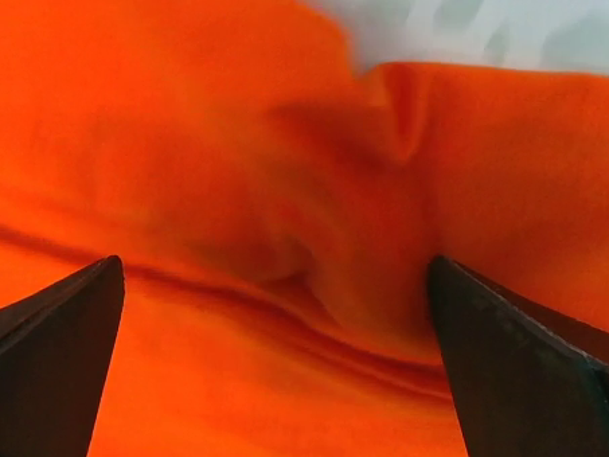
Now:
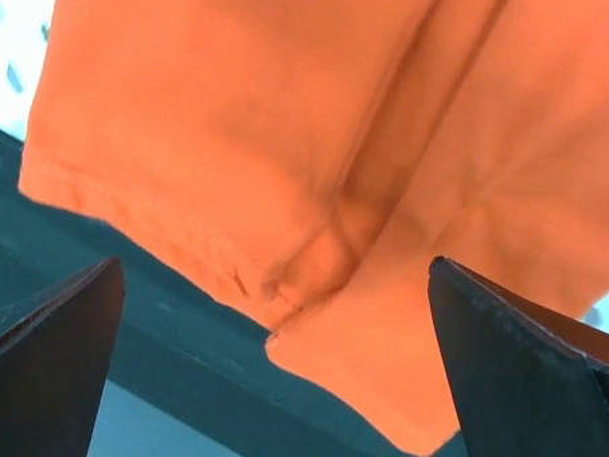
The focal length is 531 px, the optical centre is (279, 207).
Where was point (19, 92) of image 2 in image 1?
out of view
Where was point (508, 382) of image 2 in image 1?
on the gripper
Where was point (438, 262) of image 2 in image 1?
on the gripper
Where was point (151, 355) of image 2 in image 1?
out of view
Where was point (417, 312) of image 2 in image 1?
out of view
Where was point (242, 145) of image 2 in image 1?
out of view
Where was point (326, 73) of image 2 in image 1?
hidden
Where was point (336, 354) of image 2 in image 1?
out of view
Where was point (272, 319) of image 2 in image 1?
out of view
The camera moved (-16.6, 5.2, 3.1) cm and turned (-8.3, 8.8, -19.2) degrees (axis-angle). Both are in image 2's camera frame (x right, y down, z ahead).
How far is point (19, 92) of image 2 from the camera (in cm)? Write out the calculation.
Match in image 1: out of view, so can't triangulate
Depth ≈ 22.2 cm
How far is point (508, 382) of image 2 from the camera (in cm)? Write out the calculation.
Match in image 1: it moves with the camera, so can't triangulate
Depth ≈ 9.9 cm
